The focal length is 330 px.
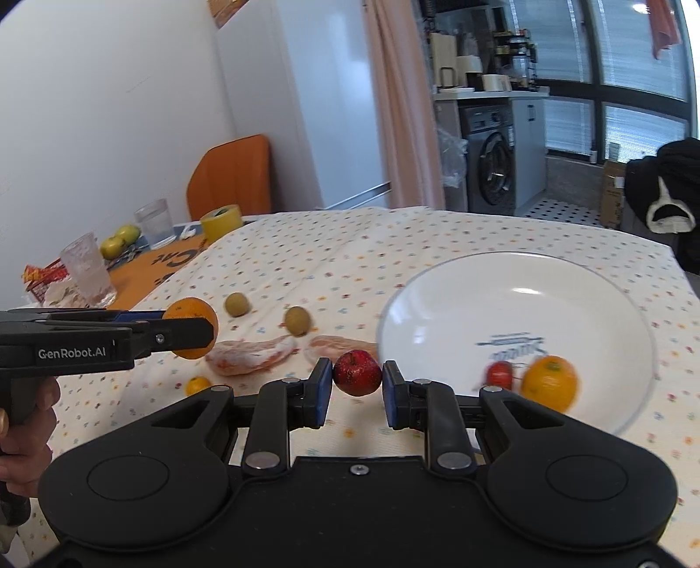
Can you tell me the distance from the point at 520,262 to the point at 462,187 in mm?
1371

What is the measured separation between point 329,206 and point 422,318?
88.0 cm

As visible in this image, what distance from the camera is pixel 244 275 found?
0.421 m

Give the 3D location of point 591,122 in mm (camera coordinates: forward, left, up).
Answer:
(1804, -1797, 1292)

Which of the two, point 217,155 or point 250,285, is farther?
point 217,155

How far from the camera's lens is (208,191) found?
119.9cm

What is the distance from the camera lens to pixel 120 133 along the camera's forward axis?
0.917 m

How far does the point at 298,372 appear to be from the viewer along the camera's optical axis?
10.13 inches

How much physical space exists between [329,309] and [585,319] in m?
0.239

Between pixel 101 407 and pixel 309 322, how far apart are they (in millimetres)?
248

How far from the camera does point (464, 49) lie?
190.4 centimetres

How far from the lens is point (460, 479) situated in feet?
0.169

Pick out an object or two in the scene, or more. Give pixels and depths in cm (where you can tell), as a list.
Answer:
- small red fruit [500,374]: 18.5 cm
- small dark-red round fruit [357,372]: 13.1 cm
- tiny orange kumquat-like fruit [198,386]
- smaller orange citrus [549,382]: 16.2 cm
- white round ceramic plate [516,315]: 25.4 cm

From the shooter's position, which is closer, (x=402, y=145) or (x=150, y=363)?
(x=150, y=363)

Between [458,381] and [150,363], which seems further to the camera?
[150,363]

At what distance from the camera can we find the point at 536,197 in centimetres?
220.9

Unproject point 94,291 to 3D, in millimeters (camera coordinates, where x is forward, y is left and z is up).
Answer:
(422, 453, -5)

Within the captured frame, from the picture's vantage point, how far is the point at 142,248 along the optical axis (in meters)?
0.678
